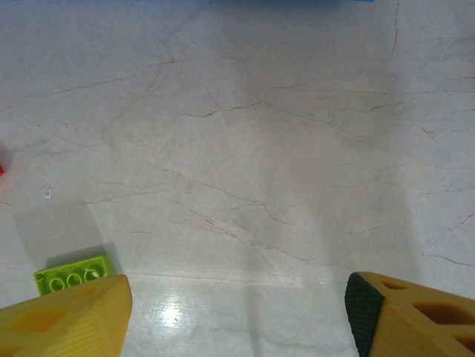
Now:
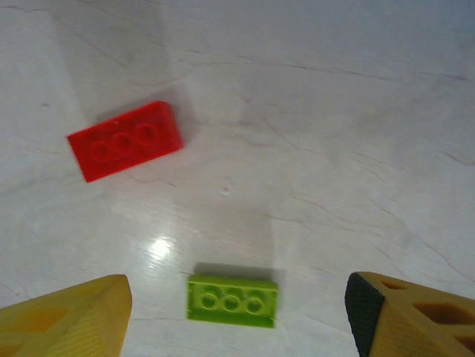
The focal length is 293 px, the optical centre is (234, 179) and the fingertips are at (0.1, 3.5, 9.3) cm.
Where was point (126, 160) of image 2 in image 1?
out of view
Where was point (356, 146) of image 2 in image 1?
[124, 131]
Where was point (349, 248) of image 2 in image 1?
[151, 207]
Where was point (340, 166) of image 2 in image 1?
[119, 149]
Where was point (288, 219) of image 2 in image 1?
[99, 200]
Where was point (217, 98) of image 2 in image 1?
[17, 130]
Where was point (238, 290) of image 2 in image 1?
[79, 268]
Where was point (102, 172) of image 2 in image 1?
out of view
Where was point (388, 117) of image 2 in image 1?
[136, 103]
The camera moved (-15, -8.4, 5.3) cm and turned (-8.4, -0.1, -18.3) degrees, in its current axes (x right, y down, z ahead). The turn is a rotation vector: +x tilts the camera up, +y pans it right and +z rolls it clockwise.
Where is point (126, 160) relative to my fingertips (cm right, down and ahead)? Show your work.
Same point in image 1: out of view, so can't triangulate
Depth by eye ≈ 18.2 cm
Right of the camera = (x - centre x) × depth / focal length = (126 - 234) × 18.2 / 293 = -6.7 cm
Down from the camera = (y - centre y) × depth / focal length = (160 - 179) × 18.2 / 293 = -1.2 cm
From the fingertips = (right, down, depth) - fingertips = (-6.7, -1.2, 18.2) - (0.1, 3.5, 9.3) = (-6.8, -4.7, 8.9) cm
Between the fingers? no
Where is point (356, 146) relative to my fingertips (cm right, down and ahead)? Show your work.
Same point in image 1: (124, 131)
Lens distortion: small
With the camera's turn undone = (124, 131) rotated by (8.4, 0.1, 18.3) degrees = (148, 52)
Disparity in x = 148 - 356 = -208 px
Pixels from centre = 148 - 234 = -86 px
Depth = (focal length × move right - pixels from centre × move ahead) / disparity = (293 × (-15) - (-86) × 5.3) / (-208) = (-4395 - (-455.8)) / (-208) = -3939.2 / (-208) = 18.9 cm
Right of the camera = (x - centre x) × depth / focal length = (356 - 234) × 18.9 / 293 = 7.9 cm
Down from the camera = (y - centre y) × depth / focal length = (146 - 179) × 18.9 / 293 = -2.1 cm
From the fingertips = (right, down, depth) - fingertips = (7.9, -2.1, 18.9) - (0.1, 3.5, 9.3) = (7.8, -5.6, 9.6) cm
Between the fingers? no
